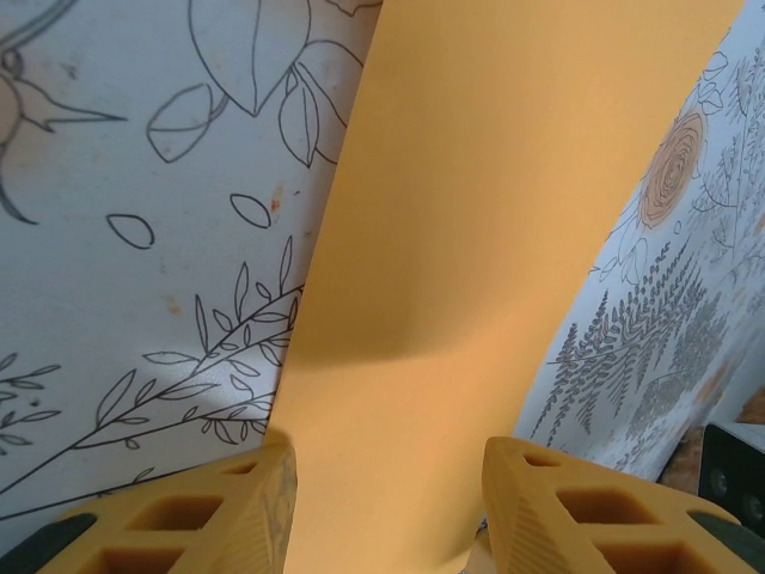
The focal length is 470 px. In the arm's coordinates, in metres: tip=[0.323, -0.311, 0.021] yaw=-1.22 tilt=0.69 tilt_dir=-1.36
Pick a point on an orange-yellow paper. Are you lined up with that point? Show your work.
Orange-yellow paper: at (510, 120)
Spot straight below the gripper: (353, 429)
Error right in the picture ~ 0.042 m
Error up in the picture ~ 0.058 m
Picture right, in the arm's axes = (cos(yaw), sin(yaw)) = (cos(-1.22), sin(-1.22)) = (0.344, -0.939)
Picture up, in the arm's axes = (-sin(yaw), cos(yaw)) = (0.939, 0.344)
Move = error right * picture right + error up * picture up = 0.042 * (0.344, -0.939) + 0.058 * (0.939, 0.344) = (0.069, -0.019) m
Goal = tip + move = (0.323, -0.311) + (0.069, -0.019) = (0.392, -0.330) m
Distance to move = sqrt(0.069**2 + (-0.019)**2) = 0.072 m
Lined up (within 0.02 m)? 0.072 >= 0.02, so no
